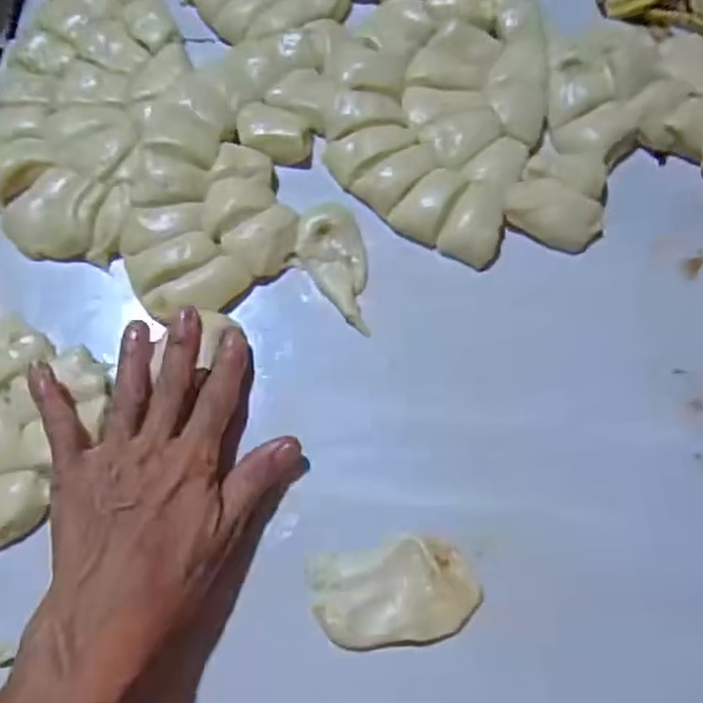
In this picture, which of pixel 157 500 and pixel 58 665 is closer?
pixel 58 665

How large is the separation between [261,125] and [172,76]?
6.9 centimetres

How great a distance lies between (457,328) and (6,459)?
26.6 cm

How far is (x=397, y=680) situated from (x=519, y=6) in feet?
1.448

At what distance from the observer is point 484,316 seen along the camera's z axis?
43.8 cm

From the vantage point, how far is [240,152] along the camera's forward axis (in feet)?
1.446

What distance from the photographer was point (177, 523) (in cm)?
34.1

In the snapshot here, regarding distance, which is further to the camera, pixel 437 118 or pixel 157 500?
pixel 437 118

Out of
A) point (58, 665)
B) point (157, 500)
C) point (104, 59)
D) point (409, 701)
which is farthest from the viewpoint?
point (104, 59)

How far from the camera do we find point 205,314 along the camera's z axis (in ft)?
1.344

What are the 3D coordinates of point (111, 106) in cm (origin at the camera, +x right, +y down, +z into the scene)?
(-15.8, -16.1, 45.8)

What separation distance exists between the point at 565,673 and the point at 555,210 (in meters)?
0.267

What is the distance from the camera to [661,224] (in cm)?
44.8

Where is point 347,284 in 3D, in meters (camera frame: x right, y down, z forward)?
(-0.003, -0.041, 0.429)

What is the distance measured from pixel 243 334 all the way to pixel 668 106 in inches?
12.15

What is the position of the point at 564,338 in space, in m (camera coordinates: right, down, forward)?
(0.128, -0.008, 0.433)

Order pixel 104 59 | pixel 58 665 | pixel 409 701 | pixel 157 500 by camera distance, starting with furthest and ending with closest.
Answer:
pixel 104 59, pixel 409 701, pixel 157 500, pixel 58 665

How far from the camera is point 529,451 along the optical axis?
0.431 meters

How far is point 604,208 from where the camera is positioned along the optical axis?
17.58 inches

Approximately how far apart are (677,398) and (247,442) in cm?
24.7

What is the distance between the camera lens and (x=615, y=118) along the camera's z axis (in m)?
0.455

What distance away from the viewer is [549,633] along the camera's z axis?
417mm

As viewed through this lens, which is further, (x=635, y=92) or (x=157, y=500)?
(x=635, y=92)
